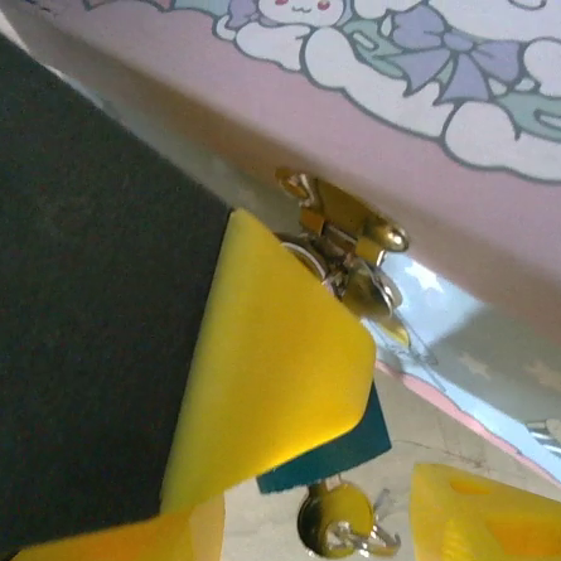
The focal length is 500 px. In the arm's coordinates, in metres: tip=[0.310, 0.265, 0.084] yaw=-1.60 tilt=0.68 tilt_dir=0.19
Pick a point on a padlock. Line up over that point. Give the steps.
Padlock: at (332, 464)
Where the gripper would land: (352, 455)
Offset right in the image ≈ 0.005 m (as if seen from straight overhead; perspective puts the point's pixel left of the landing spot)
Offset up in the image ≈ 0.005 m
Image right, in the arm's axes = (cos(yaw), sin(yaw)) = (cos(-1.60), sin(-1.60)) = (-0.029, -1.000)
Image up, in the arm's axes = (-sin(yaw), cos(yaw)) = (1.000, -0.029)
Move = offset right × image right + offset up × image up = 0.005 × (-0.029, -1.000) + 0.005 × (1.000, -0.029) = (0.005, -0.005) m
Goal = tip + move = (0.310, 0.265) + (0.005, -0.005) = (0.315, 0.260) m
Length of the move = √(0.005² + (-0.005)²) = 0.007 m
Lined up before moving (within 0.02 m)? 0.007 < 0.02, so yes
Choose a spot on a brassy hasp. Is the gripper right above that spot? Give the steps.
Brassy hasp: at (344, 233)
Where the gripper would land: (352, 455)
Offset right in the image ≈ 0.009 m
Offset up in the image ≈ 0.044 m
Image right, in the arm's axes = (cos(yaw), sin(yaw)) = (cos(-1.60), sin(-1.60)) = (-0.029, -1.000)
Image up, in the arm's axes = (-sin(yaw), cos(yaw)) = (1.000, -0.029)
Move = offset right × image right + offset up × image up = 0.009 × (-0.029, -1.000) + 0.044 × (1.000, -0.029) = (0.044, -0.010) m
Goal = tip + move = (0.310, 0.265) + (0.044, -0.010) = (0.354, 0.255) m
Length of the move = √(0.044² + (-0.010)²) = 0.045 m
Lined up (within 0.02 m)? 0.045 ≥ 0.02, so no
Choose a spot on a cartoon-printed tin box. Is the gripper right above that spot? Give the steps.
Cartoon-printed tin box: at (502, 151)
Where the gripper would land: (352, 455)
Offset right in the image ≈ 0.033 m
Offset up in the image ≈ 0.049 m
Image right, in the arm's axes = (cos(yaw), sin(yaw)) = (cos(-1.60), sin(-1.60)) = (-0.029, -1.000)
Image up, in the arm's axes = (-sin(yaw), cos(yaw)) = (1.000, -0.029)
Move = offset right × image right + offset up × image up = 0.033 × (-0.029, -1.000) + 0.049 × (1.000, -0.029) = (0.048, -0.034) m
Goal = tip + move = (0.310, 0.265) + (0.048, -0.034) = (0.358, 0.231) m
Length of the move = √(0.048² + (-0.034)²) = 0.059 m
Lined up (within 0.02 m)? 0.059 ≥ 0.02, so no
